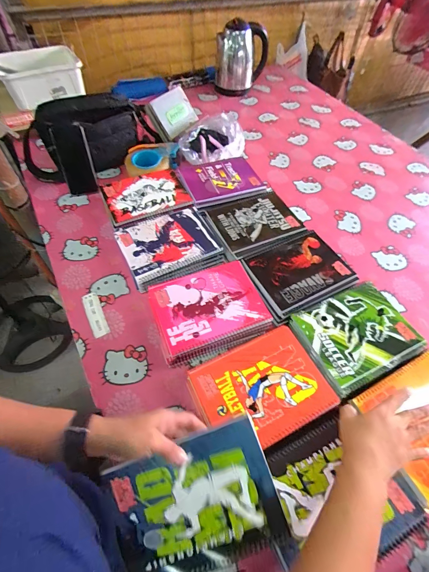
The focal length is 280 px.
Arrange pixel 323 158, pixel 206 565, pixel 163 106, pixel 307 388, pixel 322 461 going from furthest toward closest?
pixel 323 158 → pixel 163 106 → pixel 307 388 → pixel 322 461 → pixel 206 565

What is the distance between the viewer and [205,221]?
681 millimetres

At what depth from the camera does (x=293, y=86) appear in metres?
1.23

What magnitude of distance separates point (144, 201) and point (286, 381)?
1.710 ft

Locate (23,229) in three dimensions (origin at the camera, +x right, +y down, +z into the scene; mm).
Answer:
(-537, -158, 795)

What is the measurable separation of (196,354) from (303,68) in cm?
163.9

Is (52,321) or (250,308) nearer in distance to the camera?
(250,308)

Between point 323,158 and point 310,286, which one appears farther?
point 323,158

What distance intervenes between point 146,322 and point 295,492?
37.6 cm

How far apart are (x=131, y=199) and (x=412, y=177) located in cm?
87.8

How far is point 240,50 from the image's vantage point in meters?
1.09

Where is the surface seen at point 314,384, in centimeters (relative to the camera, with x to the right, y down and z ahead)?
(16.6, 16.3, 46.7)

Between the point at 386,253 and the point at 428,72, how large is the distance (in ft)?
6.74

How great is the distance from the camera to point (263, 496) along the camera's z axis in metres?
0.36

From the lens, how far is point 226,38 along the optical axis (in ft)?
3.45

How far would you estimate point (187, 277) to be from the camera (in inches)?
22.59

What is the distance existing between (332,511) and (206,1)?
163.4 cm

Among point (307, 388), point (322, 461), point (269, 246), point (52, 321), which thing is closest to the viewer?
point (322, 461)

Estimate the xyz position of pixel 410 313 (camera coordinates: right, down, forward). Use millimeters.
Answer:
(429, 61, 618)

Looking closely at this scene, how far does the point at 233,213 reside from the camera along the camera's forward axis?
684 millimetres

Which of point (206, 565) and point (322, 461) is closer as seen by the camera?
point (206, 565)

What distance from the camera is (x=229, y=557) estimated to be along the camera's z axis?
340 mm

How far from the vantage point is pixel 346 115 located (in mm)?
1109
